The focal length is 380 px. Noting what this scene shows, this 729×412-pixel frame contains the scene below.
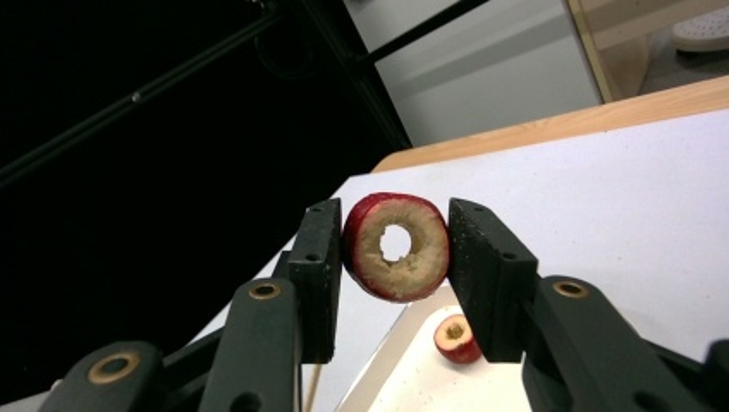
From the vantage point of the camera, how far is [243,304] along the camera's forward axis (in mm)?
63

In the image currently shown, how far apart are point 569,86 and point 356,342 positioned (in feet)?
4.666

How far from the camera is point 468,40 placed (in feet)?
4.883

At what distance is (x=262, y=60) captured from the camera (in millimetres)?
1359

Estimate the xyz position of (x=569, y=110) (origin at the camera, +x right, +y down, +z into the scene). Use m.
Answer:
(0.785, -0.362, 1.415)

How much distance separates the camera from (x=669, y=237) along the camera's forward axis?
8.87 inches

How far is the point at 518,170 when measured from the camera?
37.7 centimetres

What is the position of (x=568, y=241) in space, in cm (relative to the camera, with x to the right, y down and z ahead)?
(14.7, 2.6, 26.8)

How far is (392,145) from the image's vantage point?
1671 millimetres

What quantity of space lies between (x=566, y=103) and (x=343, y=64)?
0.874 metres

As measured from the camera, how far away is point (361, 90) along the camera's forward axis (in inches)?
61.07

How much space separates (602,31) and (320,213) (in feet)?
4.985

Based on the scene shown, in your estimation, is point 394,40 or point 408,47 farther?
point 408,47

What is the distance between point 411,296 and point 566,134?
409mm

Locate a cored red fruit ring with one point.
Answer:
(396,225)

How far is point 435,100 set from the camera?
1.733 meters

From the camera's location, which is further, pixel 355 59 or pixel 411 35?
pixel 355 59

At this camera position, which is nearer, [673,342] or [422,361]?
[673,342]
